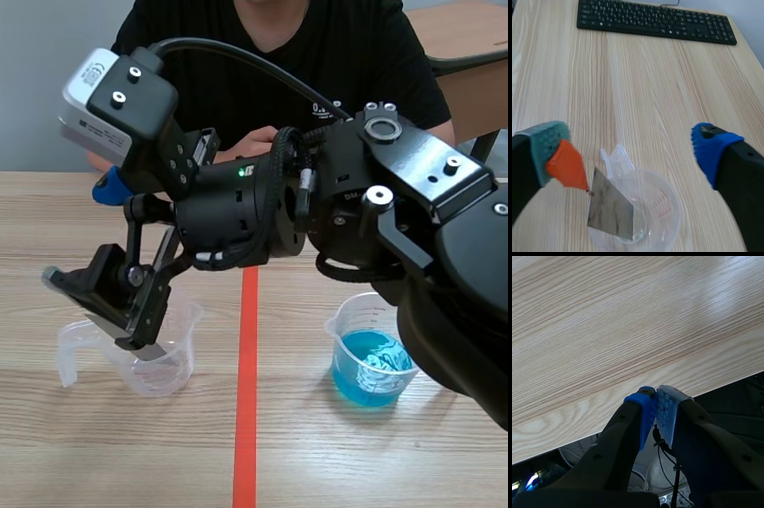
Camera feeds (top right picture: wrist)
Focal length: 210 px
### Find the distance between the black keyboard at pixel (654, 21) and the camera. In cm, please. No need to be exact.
The depth is 52cm.

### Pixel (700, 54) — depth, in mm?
Estimated at 496mm.

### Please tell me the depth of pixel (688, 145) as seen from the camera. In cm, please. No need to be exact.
Around 35cm.

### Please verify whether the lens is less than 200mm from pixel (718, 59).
no

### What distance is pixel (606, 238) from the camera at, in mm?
Roughly 262mm from the viewpoint.

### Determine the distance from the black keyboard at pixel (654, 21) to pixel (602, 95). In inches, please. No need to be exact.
Best guess: 11in.

